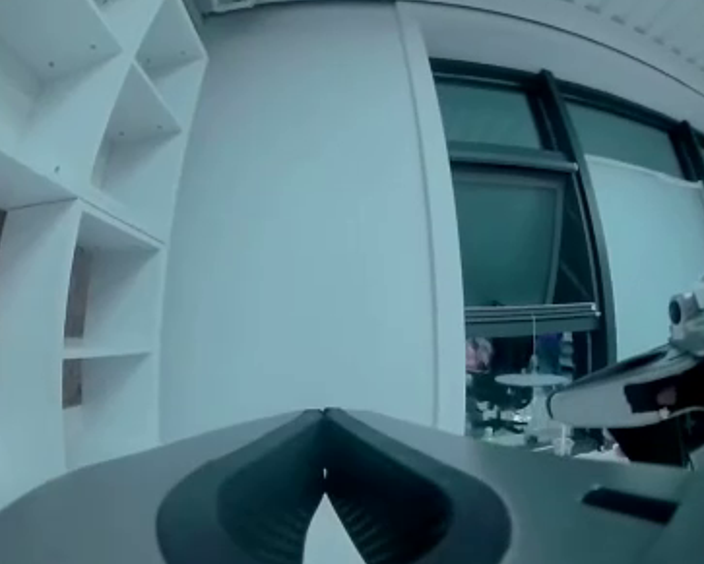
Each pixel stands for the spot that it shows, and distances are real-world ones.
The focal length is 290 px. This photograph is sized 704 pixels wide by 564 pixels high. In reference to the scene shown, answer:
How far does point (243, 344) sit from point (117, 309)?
39.4cm

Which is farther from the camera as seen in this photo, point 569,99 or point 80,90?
point 569,99

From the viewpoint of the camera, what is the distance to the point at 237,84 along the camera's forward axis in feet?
3.452

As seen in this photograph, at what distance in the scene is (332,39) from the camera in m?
1.139

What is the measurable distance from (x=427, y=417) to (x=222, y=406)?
66.2 centimetres

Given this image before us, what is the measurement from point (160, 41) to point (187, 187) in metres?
0.507

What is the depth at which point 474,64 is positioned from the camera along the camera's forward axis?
1.539 metres

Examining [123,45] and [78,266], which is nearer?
[123,45]

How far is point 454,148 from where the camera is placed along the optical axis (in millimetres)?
1376

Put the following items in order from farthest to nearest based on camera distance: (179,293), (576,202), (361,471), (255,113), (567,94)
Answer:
(567,94), (576,202), (255,113), (179,293), (361,471)

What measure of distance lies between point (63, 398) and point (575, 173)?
7.854 feet

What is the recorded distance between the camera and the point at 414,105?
1098mm

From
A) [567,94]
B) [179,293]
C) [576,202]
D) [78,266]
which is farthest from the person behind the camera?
[567,94]

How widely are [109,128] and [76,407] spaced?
746 millimetres

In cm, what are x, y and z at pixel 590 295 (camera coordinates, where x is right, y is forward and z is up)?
(125.7, 133.5, -7.7)

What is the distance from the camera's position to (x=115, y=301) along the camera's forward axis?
581 mm

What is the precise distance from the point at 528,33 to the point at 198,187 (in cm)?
201.6

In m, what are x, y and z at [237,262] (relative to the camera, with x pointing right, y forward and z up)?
(-0.378, 0.920, 0.064)

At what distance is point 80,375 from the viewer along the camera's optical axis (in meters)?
0.555

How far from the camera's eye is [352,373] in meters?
0.898

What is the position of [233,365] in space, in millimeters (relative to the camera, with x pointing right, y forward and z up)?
(-371, 864, -268)

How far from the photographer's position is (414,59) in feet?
3.749

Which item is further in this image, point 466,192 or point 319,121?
point 466,192
